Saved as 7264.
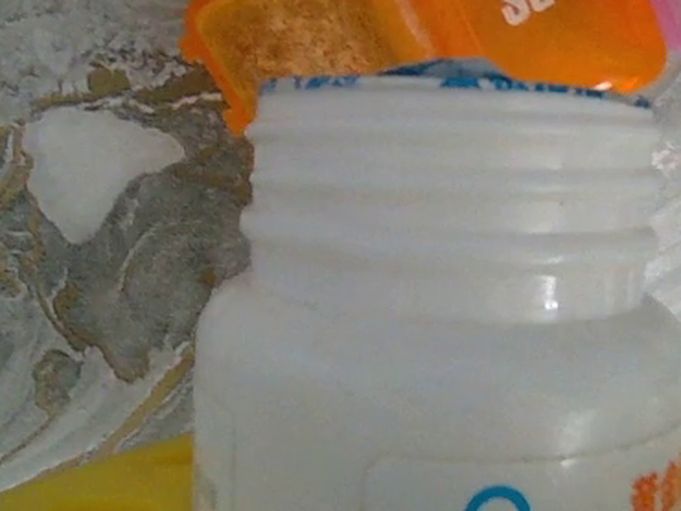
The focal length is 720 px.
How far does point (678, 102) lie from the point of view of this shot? 122 millimeters.
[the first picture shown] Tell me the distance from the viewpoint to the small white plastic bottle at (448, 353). The depth is 53 millimeters.
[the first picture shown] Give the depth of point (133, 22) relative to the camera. Roughly 104 millimeters from the viewpoint.
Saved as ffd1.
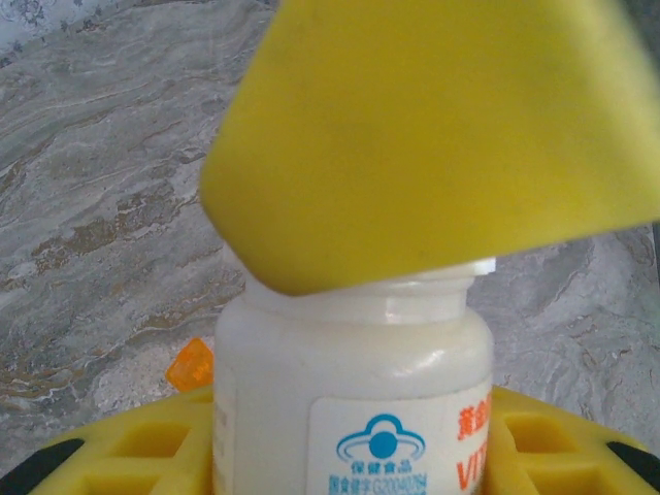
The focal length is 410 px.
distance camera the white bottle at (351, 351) Approximately 50 millimeters.
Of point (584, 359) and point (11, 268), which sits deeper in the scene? That would be point (584, 359).
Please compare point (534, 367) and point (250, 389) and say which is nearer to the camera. Looks like point (250, 389).
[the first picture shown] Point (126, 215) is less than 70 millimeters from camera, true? no
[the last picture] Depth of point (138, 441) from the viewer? Point (138, 441) sits about 66 millimeters away.
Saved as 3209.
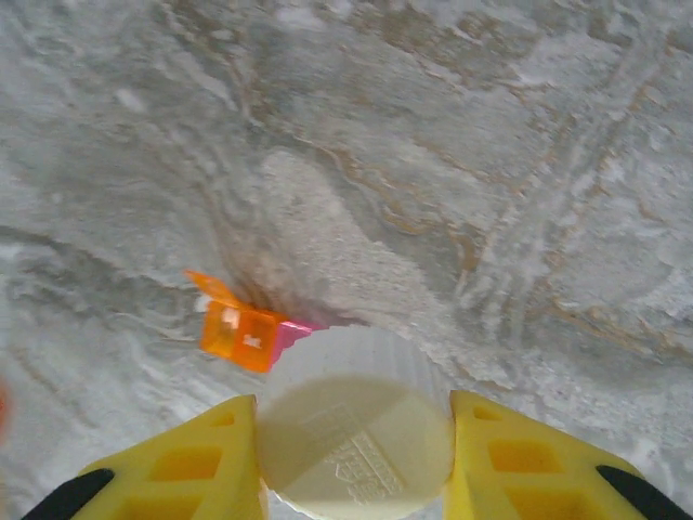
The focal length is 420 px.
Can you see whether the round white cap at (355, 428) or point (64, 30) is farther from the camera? Probably point (64, 30).
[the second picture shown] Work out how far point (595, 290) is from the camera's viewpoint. It's 401 millimeters away.
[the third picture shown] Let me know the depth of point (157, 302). About 343 millimeters.
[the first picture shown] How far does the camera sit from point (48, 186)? About 108 millimeters from the camera.
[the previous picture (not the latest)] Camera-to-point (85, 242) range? It's roughly 311 millimeters from the lens.
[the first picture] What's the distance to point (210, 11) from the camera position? It's about 89 millimeters away.
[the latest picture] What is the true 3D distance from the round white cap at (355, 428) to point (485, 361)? I'd say 210 millimeters.
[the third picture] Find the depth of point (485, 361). Somewhere near 266 millimeters.
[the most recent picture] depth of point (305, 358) Around 81 millimeters.
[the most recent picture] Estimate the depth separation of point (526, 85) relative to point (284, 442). Point (526, 85) is farther by 180 millimeters.
